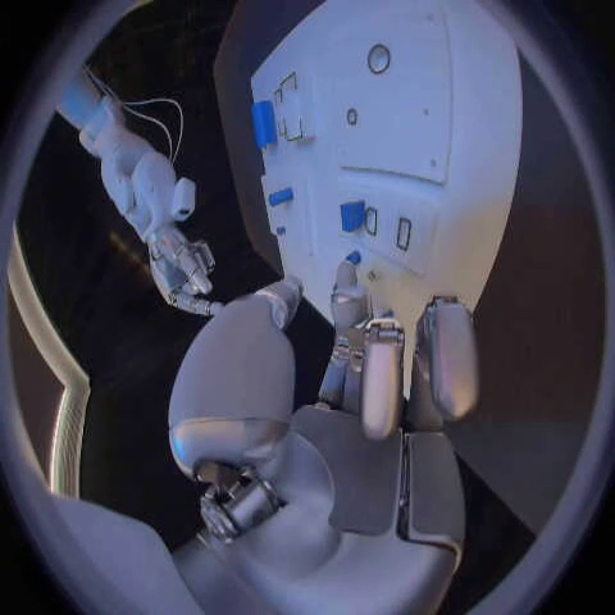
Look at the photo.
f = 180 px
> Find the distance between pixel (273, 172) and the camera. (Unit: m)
0.268 meters
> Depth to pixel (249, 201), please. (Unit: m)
0.443 meters
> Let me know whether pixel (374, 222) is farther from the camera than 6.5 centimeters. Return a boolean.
true
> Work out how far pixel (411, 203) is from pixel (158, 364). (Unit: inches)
44.7 inches
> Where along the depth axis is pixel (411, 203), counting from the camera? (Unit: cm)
11.9 centimeters
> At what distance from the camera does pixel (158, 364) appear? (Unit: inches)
27.7 inches
